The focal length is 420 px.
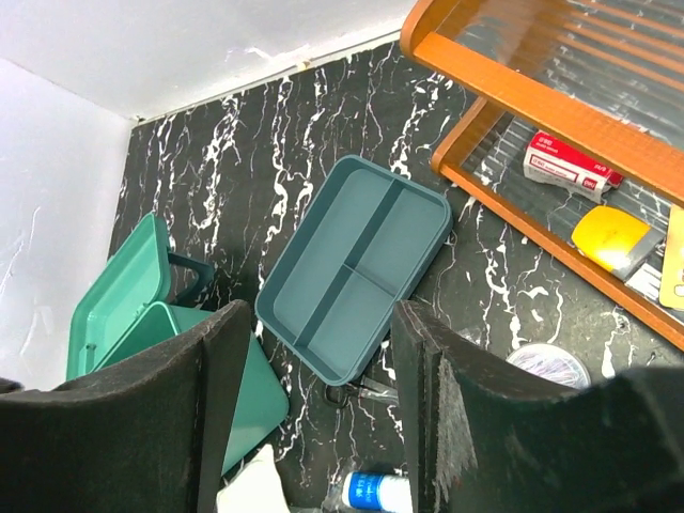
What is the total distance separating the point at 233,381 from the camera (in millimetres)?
123

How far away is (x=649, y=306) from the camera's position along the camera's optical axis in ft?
0.987

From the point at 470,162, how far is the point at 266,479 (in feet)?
1.298

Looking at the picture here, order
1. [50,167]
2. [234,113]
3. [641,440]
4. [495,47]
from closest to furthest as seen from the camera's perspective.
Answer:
1. [641,440]
2. [495,47]
3. [234,113]
4. [50,167]

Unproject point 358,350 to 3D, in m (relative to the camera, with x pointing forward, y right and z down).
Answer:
(0.436, 0.016, 0.093)

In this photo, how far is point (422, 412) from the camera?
0.097 m

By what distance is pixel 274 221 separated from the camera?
546 millimetres

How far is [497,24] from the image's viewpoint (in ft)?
1.012

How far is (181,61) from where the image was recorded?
63.2 centimetres

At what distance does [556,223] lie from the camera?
14.36 inches

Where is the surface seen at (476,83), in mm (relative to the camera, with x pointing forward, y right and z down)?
(258, 82, -109)

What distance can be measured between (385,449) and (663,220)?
12.19 inches

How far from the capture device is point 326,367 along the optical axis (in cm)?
44.3

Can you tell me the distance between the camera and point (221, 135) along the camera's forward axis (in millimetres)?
643

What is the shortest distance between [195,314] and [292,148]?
0.248 meters

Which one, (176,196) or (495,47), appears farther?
(176,196)

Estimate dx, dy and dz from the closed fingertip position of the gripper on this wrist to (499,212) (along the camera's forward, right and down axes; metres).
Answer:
(0.216, 0.145, -0.059)

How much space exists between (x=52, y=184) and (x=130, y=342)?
0.415 metres

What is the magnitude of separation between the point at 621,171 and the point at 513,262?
0.572ft

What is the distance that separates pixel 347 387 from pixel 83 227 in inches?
23.27

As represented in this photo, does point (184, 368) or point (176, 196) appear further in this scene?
point (176, 196)

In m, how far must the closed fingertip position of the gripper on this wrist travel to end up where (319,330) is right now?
0.323

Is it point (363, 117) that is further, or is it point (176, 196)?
point (176, 196)

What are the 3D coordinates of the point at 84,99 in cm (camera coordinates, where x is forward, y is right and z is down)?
(75.3, -46.7, -29.1)

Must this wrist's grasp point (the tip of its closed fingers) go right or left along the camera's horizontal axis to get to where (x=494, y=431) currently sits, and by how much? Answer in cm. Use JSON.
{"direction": "right", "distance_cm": 2.8}

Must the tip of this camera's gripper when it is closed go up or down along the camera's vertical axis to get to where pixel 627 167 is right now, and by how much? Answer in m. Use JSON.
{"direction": "up", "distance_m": 0.063}

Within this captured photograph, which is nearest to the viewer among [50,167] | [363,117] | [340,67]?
[363,117]
